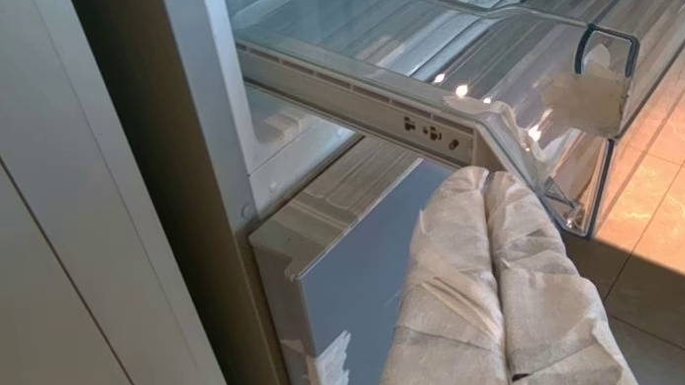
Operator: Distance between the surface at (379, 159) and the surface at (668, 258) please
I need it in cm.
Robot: 116
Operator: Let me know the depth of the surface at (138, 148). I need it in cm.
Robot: 44
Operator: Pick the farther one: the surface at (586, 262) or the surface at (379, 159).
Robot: surface at (586, 262)
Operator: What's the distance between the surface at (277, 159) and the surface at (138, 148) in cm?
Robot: 10
